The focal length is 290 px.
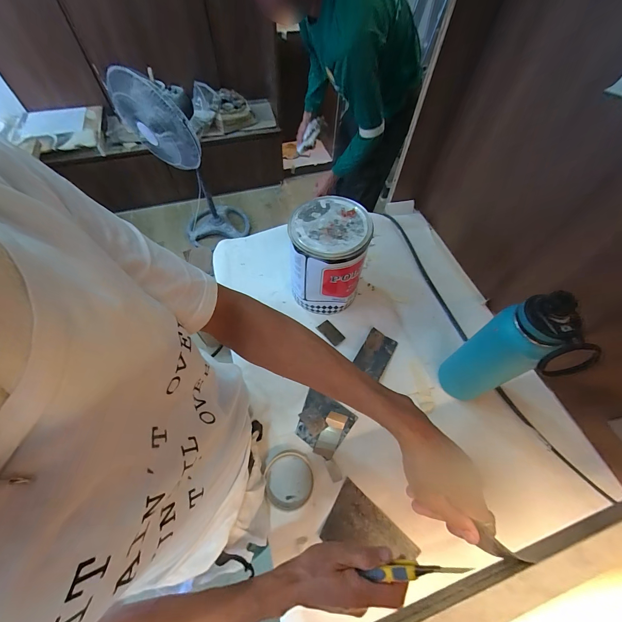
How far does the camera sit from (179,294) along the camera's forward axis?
265 millimetres

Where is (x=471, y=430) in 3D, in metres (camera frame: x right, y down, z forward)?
(0.318, 0.236, 0.573)

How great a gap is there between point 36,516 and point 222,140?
2143mm

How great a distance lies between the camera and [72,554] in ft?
0.510

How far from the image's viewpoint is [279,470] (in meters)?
0.518

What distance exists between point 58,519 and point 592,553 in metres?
0.441

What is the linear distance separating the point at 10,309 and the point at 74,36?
2.402 m

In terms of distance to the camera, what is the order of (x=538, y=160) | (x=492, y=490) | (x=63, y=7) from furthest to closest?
(x=63, y=7), (x=538, y=160), (x=492, y=490)

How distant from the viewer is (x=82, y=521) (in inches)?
6.32

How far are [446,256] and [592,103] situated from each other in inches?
15.78

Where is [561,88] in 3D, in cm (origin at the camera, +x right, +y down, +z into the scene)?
(45.7, -40.6, 52.7)

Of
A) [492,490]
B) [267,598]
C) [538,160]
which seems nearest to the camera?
[267,598]

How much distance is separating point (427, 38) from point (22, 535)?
9.524 feet

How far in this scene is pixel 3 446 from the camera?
5.25 inches

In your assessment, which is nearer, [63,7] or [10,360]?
[10,360]

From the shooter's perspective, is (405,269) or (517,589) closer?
(517,589)

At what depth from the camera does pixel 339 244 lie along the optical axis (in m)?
0.526

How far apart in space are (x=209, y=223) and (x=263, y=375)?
5.059 ft

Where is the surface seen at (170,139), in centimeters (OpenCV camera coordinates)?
(-61.8, -75.4, 126.2)

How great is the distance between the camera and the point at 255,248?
2.545ft

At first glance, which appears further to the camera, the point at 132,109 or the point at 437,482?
the point at 132,109

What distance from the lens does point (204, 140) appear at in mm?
1859

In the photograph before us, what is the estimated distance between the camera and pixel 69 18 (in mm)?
1532
